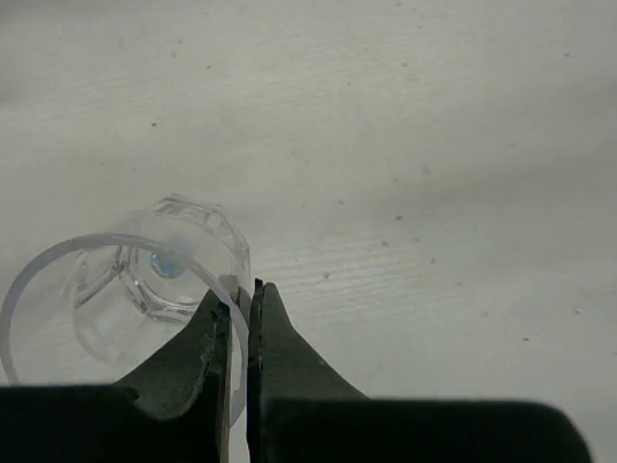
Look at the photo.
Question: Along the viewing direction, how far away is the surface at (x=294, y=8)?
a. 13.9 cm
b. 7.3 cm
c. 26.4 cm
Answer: c

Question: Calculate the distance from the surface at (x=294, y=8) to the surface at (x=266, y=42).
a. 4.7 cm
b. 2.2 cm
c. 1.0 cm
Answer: b

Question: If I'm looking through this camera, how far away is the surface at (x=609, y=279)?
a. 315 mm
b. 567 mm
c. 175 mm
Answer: a

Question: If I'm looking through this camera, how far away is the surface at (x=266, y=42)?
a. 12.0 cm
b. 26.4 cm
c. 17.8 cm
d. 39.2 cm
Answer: b

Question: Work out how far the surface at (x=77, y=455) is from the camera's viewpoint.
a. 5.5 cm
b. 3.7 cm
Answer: b

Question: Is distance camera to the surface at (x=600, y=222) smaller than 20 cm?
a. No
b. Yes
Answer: a

